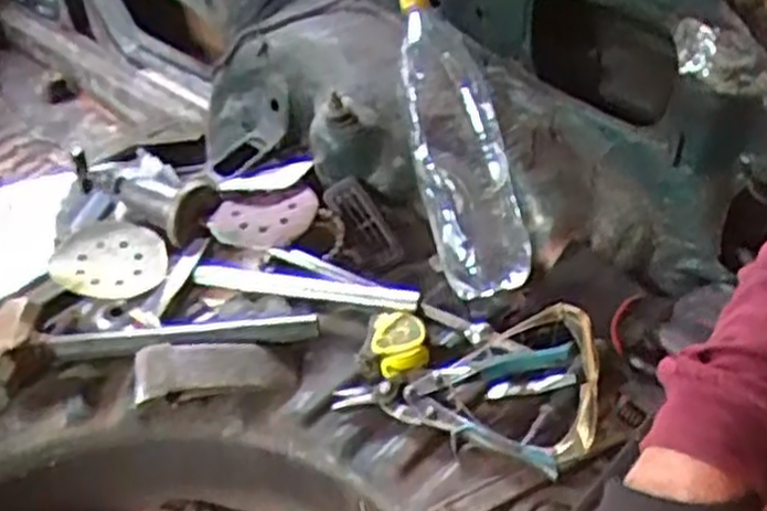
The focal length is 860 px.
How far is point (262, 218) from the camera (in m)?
0.964
